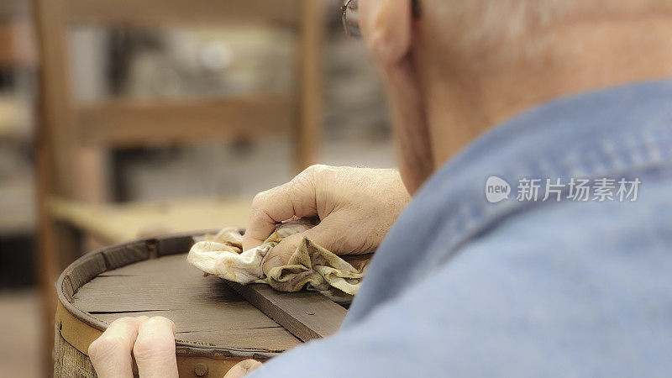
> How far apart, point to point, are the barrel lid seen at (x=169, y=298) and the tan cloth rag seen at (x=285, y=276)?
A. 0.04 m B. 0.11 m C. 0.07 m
B.
